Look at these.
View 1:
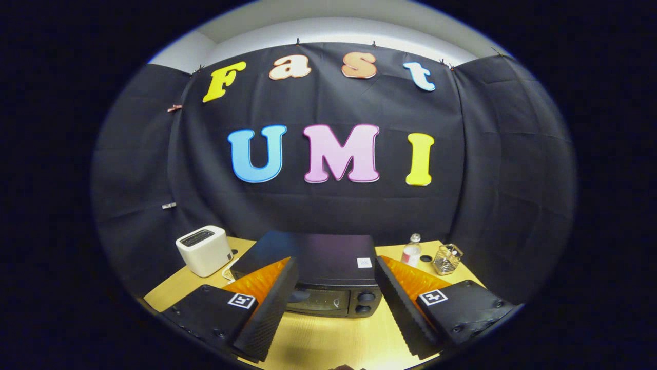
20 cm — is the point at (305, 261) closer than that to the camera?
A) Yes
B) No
B) No
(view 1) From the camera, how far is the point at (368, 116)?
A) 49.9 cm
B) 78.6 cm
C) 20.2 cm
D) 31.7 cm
B) 78.6 cm
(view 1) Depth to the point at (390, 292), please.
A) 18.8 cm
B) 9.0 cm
B) 9.0 cm
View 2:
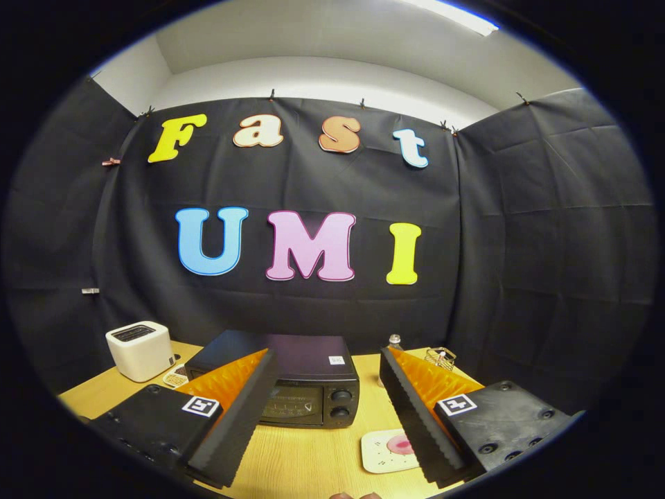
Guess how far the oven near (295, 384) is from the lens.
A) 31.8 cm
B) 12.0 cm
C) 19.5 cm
A) 31.8 cm
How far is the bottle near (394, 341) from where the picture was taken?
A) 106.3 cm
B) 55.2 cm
B) 55.2 cm
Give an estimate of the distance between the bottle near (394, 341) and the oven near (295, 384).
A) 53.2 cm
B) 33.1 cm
B) 33.1 cm
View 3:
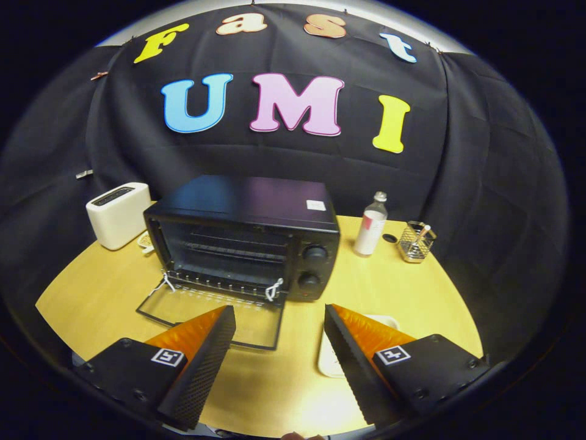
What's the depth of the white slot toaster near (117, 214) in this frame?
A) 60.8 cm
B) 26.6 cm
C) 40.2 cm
C) 40.2 cm
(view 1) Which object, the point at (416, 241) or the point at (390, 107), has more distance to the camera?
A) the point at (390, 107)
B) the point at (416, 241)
A) the point at (390, 107)
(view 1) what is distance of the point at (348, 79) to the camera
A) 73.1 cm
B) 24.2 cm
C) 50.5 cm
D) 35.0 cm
A) 73.1 cm
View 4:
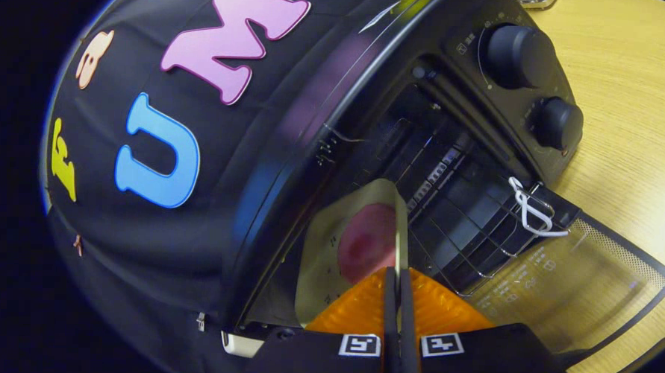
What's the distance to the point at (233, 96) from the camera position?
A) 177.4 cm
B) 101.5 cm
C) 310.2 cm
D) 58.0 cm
D) 58.0 cm
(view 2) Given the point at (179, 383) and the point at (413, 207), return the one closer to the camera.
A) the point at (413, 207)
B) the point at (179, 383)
B) the point at (179, 383)
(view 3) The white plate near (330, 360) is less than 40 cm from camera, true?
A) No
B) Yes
B) Yes
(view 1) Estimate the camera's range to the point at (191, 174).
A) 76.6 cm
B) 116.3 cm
A) 76.6 cm
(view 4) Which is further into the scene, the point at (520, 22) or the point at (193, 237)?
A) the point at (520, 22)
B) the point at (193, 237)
B) the point at (193, 237)
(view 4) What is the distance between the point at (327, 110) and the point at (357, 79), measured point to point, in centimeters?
1.8 cm
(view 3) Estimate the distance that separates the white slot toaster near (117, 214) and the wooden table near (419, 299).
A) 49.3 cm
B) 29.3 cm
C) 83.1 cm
C) 83.1 cm
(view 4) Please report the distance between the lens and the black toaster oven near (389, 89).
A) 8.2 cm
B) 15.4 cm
A) 8.2 cm
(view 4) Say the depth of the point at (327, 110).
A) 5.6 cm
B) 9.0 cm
B) 9.0 cm
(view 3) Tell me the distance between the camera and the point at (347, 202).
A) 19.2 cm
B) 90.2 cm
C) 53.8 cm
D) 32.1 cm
B) 90.2 cm
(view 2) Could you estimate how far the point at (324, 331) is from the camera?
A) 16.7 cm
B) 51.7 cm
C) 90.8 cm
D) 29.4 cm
C) 90.8 cm
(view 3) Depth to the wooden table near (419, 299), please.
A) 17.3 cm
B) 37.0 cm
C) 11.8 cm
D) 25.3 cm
B) 37.0 cm
